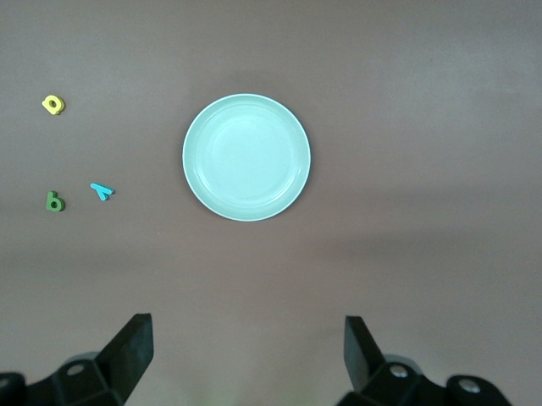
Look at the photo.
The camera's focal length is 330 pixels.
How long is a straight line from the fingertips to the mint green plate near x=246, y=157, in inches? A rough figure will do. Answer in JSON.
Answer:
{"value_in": 15}
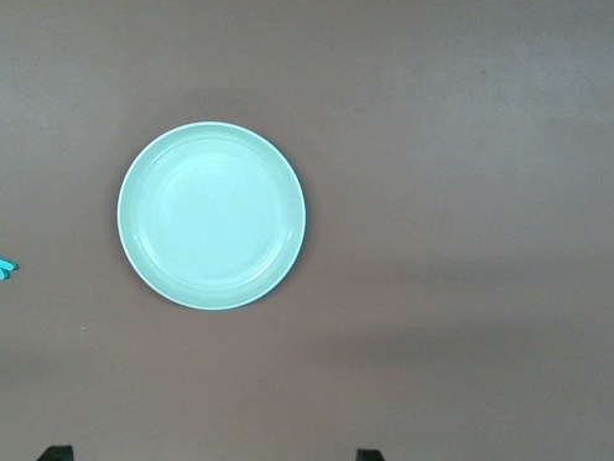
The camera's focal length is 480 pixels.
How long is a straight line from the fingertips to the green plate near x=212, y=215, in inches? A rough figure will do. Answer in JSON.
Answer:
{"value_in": 15}
